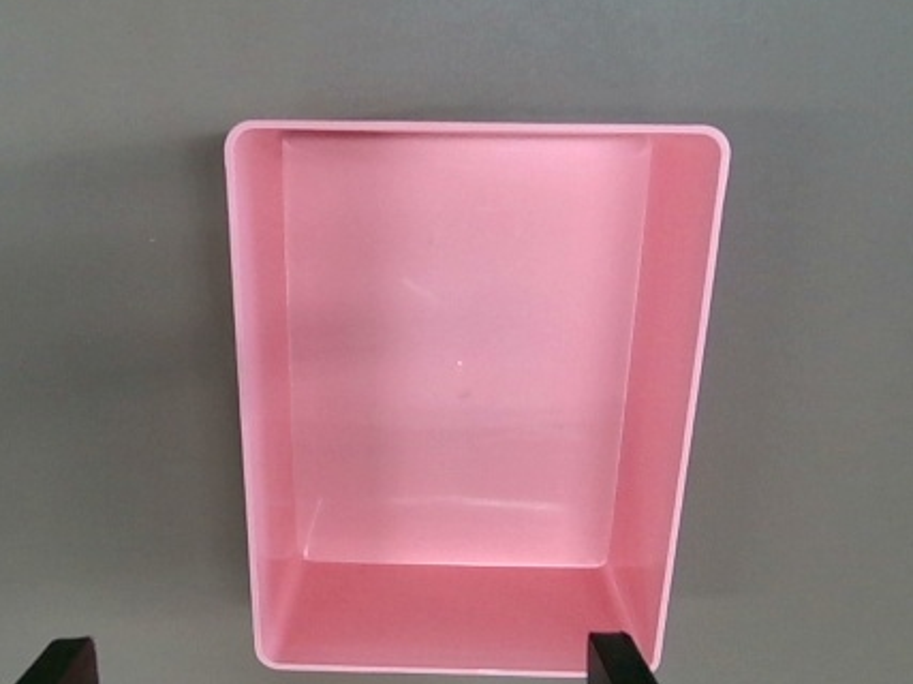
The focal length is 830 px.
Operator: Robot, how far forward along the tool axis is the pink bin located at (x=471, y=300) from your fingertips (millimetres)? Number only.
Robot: 364
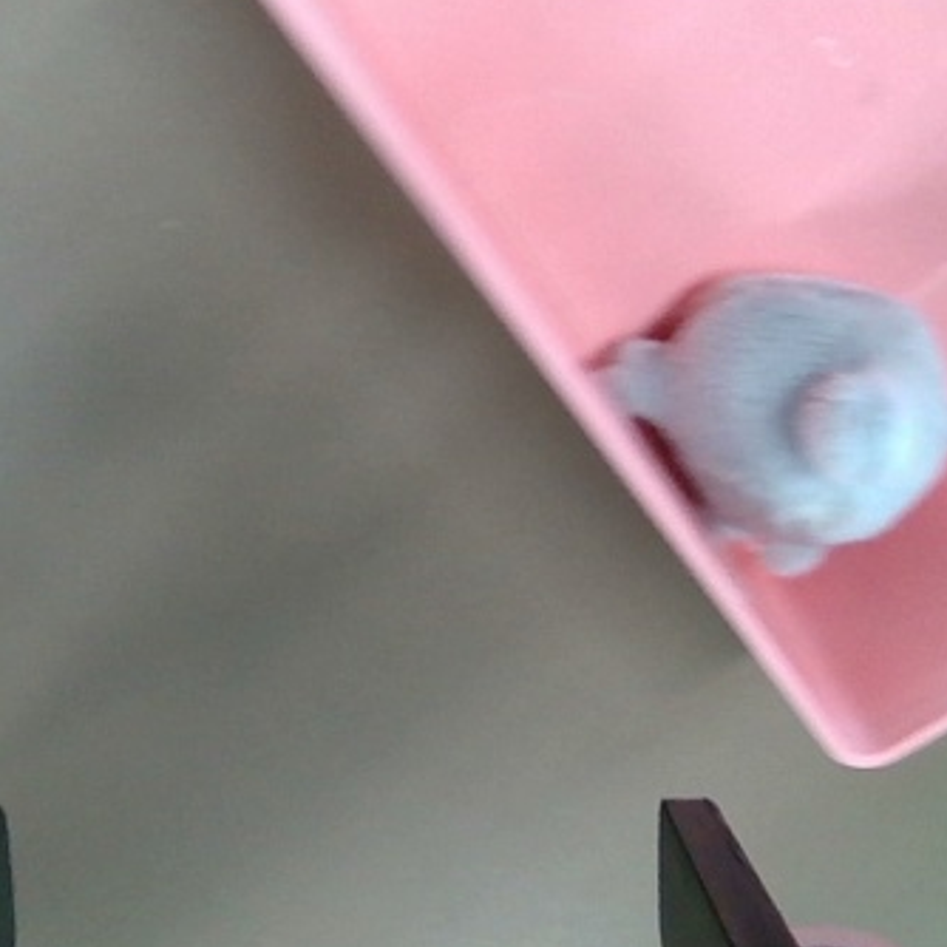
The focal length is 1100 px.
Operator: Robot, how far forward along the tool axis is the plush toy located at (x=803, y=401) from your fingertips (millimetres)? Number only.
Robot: 153
